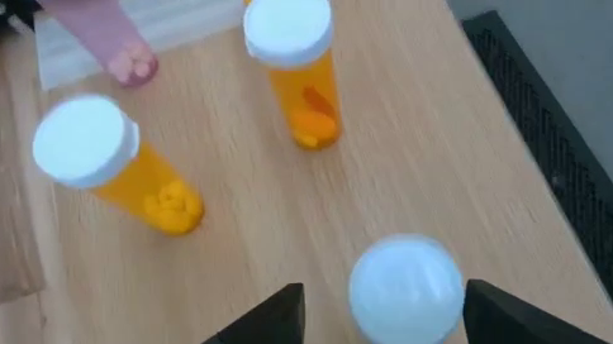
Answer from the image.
<question>How far ahead of your fingertips is the pink bottle at column 95, row 20, counting only the way the gripper faces (m)? Roughly is fine. Leave out the unit.</question>
<answer>0.08</answer>
<question>gripper cam: up or down to line up with the pink bottle at column 95, row 20?</question>
<answer>up</answer>
<question>State the lateral offset of the pink bottle at column 95, row 20 with respect to the gripper tips. Give it in m. Roughly is fine.</question>
<answer>left by 0.11</answer>
<question>Straight-line distance, gripper fingertips to the big orange medicine bottle at column 93, row 153 (m)? Roughly is fine. Leave out the unit.</question>
<answer>0.09</answer>
